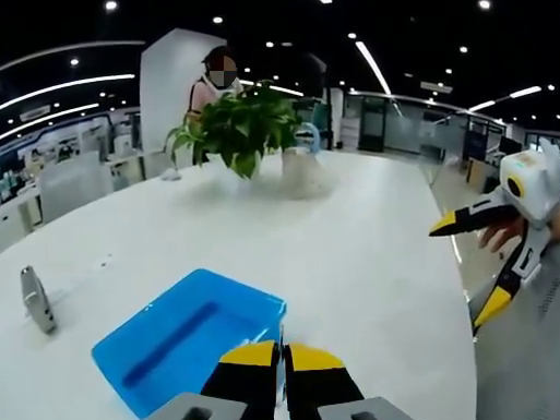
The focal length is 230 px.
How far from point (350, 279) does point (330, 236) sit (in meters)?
0.136

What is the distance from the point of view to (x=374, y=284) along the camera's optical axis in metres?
0.303

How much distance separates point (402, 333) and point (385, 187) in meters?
0.659

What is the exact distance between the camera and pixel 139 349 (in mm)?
173

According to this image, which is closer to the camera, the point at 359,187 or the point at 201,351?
the point at 201,351

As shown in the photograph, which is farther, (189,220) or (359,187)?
(359,187)

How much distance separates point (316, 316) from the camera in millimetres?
253

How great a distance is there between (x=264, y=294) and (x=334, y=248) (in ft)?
0.694

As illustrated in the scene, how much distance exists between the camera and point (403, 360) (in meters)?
0.179

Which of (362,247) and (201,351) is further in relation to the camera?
(362,247)

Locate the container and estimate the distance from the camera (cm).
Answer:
(190, 335), 21.9 cm

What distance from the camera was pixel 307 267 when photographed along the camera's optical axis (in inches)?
13.70

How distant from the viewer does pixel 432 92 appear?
428.0cm

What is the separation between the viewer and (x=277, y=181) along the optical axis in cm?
81.0

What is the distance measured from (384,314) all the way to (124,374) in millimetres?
311

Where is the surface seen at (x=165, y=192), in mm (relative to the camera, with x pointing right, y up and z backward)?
(-407, 68, -747)

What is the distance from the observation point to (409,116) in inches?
187.14

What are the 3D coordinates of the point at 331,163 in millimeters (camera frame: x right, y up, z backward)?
(268, 249, -1172)
